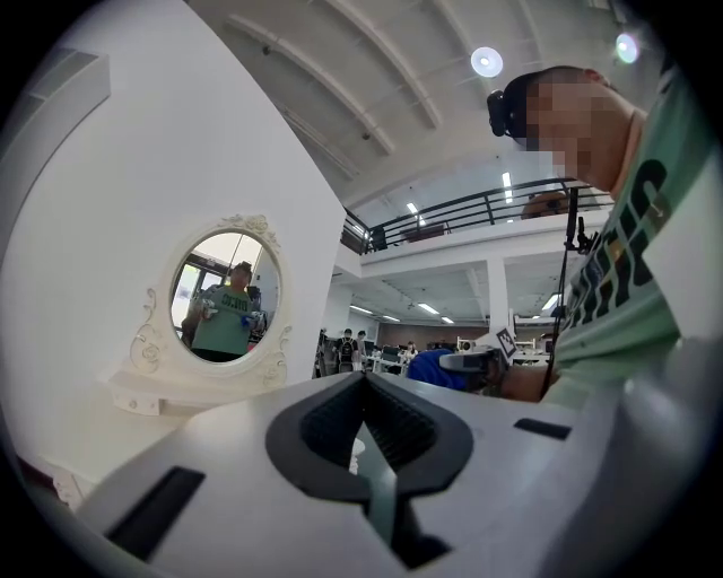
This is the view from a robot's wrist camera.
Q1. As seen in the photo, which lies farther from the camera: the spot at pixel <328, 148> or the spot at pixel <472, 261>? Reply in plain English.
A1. The spot at pixel <328, 148> is deeper.

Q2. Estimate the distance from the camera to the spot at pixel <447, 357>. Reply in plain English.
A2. Depth: 24.6 centimetres.

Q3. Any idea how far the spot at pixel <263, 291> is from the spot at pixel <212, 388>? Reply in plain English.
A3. About 47.5 centimetres apart.

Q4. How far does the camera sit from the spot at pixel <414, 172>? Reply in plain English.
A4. 346.2 centimetres or so.

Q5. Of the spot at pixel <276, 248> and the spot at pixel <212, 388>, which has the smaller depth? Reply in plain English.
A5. The spot at pixel <212, 388> is closer.

